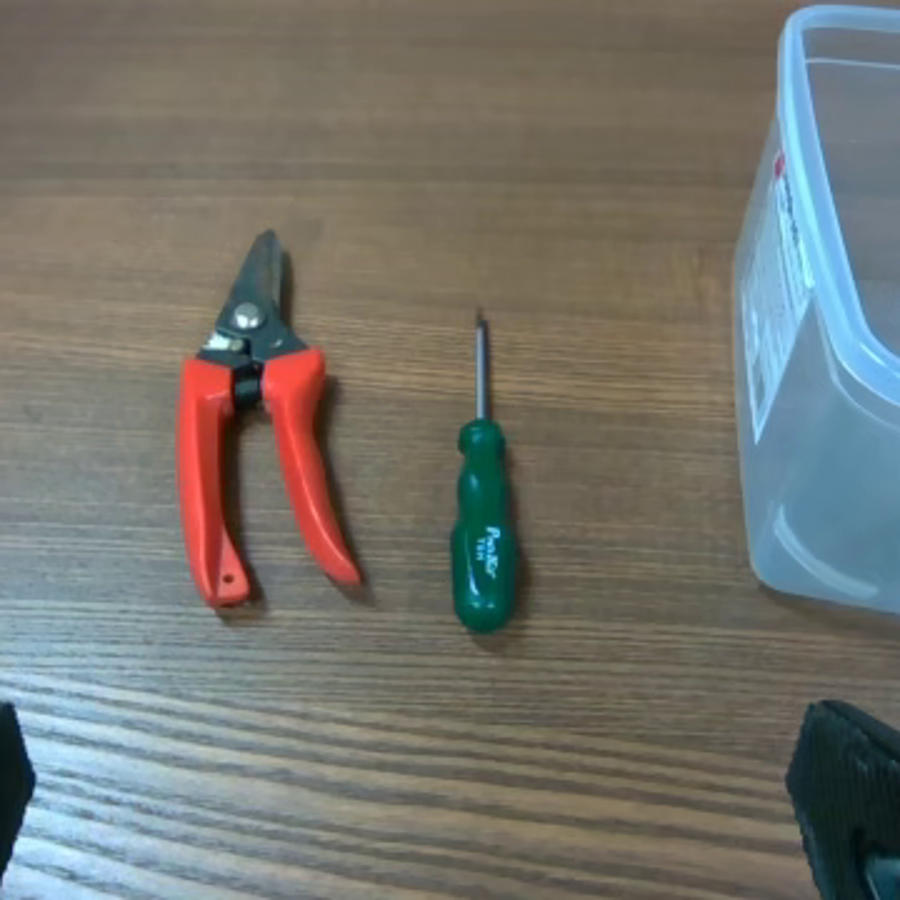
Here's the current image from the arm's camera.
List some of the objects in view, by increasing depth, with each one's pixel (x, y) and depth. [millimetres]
- green screwdriver: [483, 541]; 232 mm
- red pruning shears: [251, 356]; 289 mm

